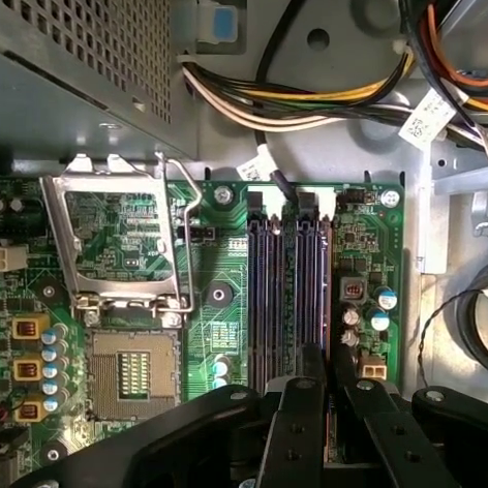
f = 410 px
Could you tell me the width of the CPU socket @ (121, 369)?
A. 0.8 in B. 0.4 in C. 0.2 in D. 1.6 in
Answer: D
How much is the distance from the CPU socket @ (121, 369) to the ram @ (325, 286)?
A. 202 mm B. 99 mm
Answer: B
